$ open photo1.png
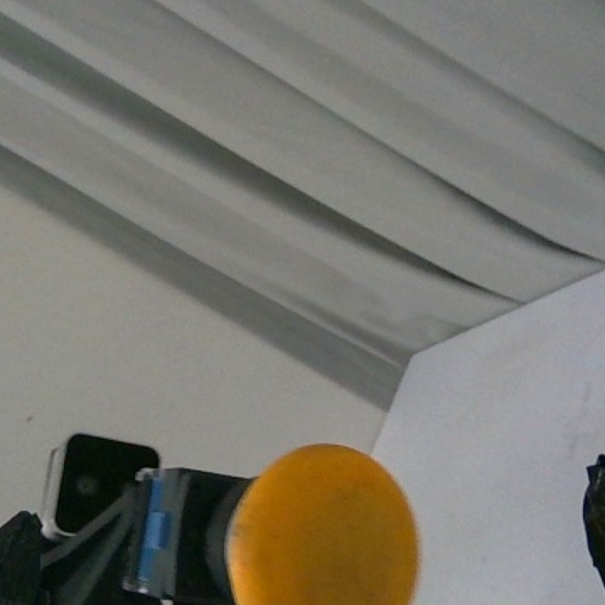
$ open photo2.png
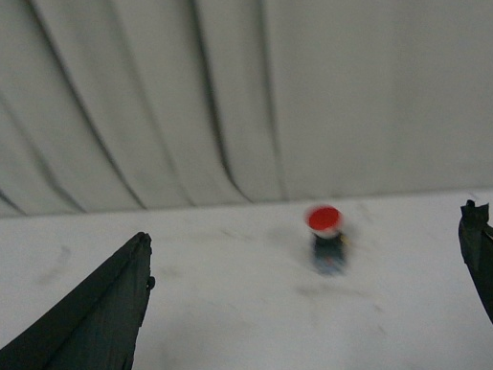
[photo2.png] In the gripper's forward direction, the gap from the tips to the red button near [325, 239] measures 24 cm.
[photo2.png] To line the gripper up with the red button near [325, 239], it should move 6 cm to the right and 23 cm down.
